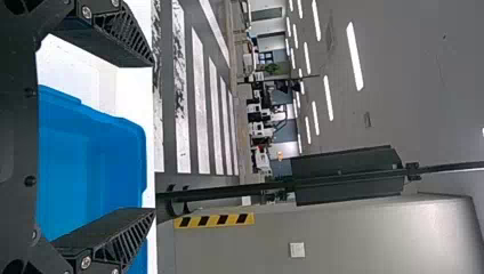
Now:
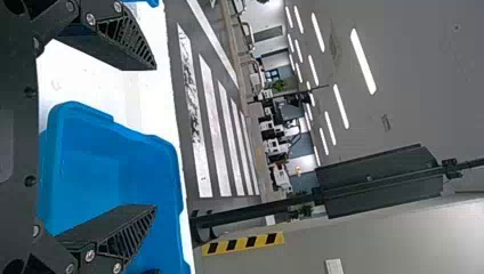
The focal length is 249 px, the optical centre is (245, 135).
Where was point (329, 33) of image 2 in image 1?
[327, 23]
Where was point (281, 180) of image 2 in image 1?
[261, 163]
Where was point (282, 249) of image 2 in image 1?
[251, 229]
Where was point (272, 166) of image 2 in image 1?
[254, 148]
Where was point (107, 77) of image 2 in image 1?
[82, 54]
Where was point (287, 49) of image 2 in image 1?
[284, 33]
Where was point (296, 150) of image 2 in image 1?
[280, 135]
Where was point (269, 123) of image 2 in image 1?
[257, 106]
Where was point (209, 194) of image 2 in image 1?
[187, 170]
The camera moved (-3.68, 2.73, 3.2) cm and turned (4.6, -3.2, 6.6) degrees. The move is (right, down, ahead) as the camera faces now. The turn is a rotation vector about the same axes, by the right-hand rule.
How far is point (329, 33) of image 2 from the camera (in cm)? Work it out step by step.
Match in image 1: (327, 23)
Lens distortion: small
Corrected for the turn = (327, 23) rotated by (-4.6, 3.2, -6.6) degrees = (327, 35)
Parallax in x = 327 - 329 = -2 px, too small to triangulate
Depth: about 599.3 cm
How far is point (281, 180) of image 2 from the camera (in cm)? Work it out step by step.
Match in image 1: (261, 163)
Lens distortion: small
Corrected for the turn = (261, 163) rotated by (-4.6, 3.2, -6.6) degrees = (280, 181)
Parallax in x = 280 - 281 = -1 px, too small to triangulate
Depth: about 944.5 cm
